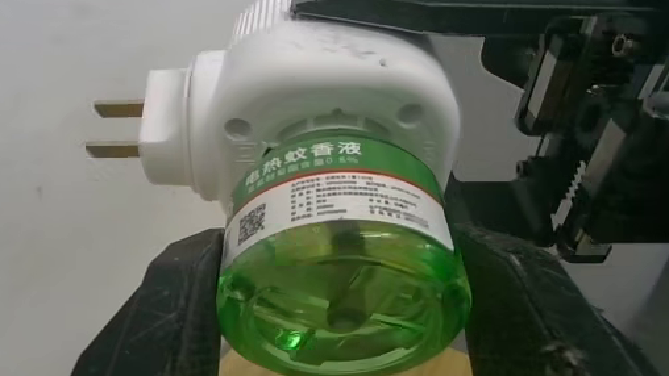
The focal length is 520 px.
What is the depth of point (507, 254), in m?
0.07
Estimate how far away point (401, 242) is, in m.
0.07
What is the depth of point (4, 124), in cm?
20.3
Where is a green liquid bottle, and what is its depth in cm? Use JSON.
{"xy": [344, 287], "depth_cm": 7.8}
